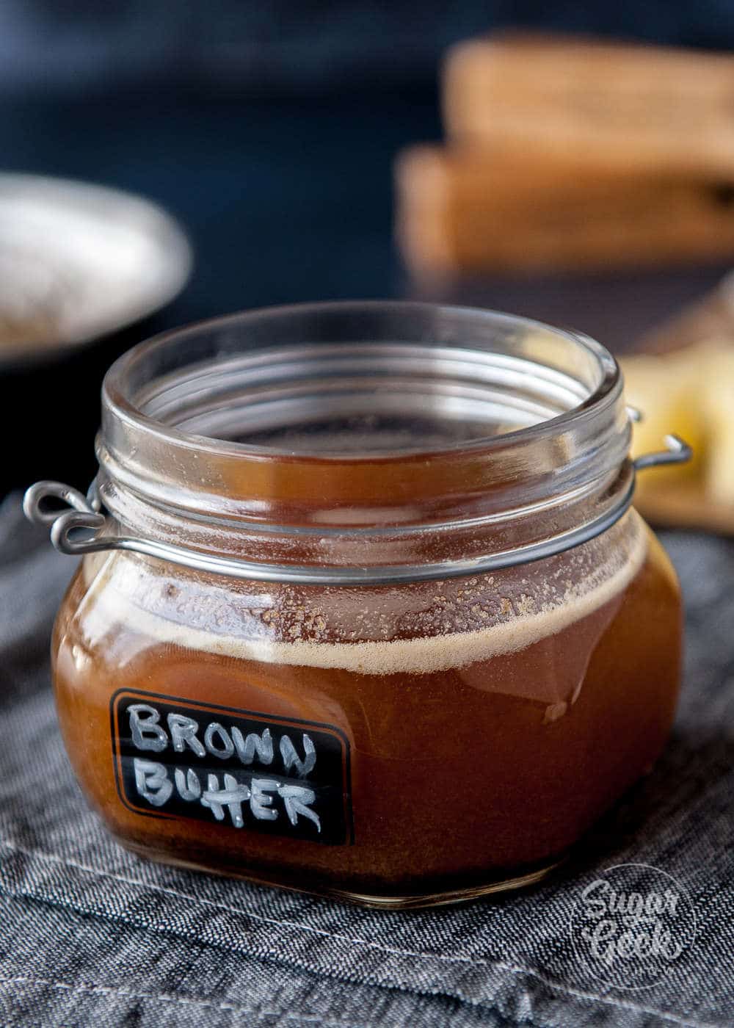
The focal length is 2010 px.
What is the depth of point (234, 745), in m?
0.34
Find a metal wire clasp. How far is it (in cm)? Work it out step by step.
Pixel: (310, 573)
Opposite edges: (28, 517), (685, 455)
Span in the image = sqrt((685 - 28)**2 + (517 - 455)**2) = 660 px
Actual span ~ 11.3 cm
Depth = focal length * actual span / span in the image = 2010 * 11.3 / 660 = 34.4 cm
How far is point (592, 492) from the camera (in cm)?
34.9
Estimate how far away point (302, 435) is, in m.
0.41
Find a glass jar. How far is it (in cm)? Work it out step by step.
Pixel: (365, 601)
Opposite edges: (56, 621), (674, 585)
Span in the image = sqrt((674 - 56)**2 + (621 - 585)**2) = 619 px
Actual span ~ 10.4 cm
Depth = focal length * actual span / span in the image = 2010 * 10.4 / 619 = 33.8 cm
